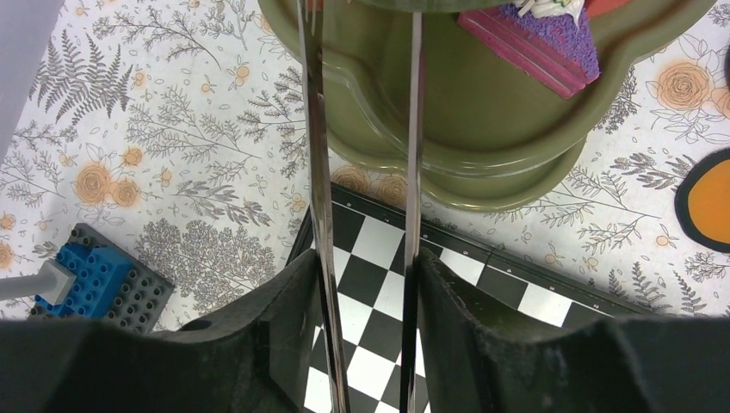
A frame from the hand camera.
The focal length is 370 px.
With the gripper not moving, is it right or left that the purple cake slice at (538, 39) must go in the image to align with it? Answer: Left
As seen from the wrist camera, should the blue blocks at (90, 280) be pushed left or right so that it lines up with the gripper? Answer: Right
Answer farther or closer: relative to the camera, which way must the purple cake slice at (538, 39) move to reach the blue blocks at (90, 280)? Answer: Farther
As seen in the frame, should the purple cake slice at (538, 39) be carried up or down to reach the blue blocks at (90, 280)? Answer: Down
